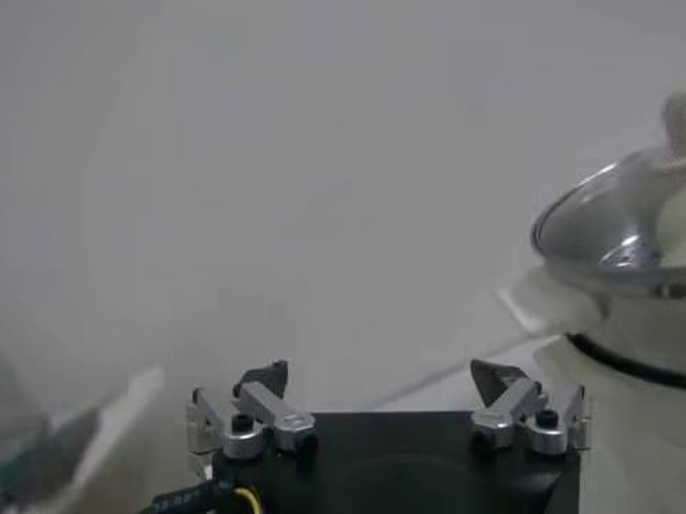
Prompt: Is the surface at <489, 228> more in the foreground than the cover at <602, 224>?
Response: No.

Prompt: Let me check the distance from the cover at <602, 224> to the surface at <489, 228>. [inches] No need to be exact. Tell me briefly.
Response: The real-world distance between the cover at <602, 224> and the surface at <489, 228> is approximately 9 inches.

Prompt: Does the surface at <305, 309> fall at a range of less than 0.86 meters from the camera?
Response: Yes.

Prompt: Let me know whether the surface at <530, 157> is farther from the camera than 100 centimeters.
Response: No.

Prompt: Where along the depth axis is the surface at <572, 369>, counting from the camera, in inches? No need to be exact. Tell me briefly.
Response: The z-distance from the camera to the surface at <572, 369> is 12 inches.

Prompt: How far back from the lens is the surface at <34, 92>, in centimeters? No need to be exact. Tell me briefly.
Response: The camera sees the surface at <34, 92> at a depth of 61 centimeters.

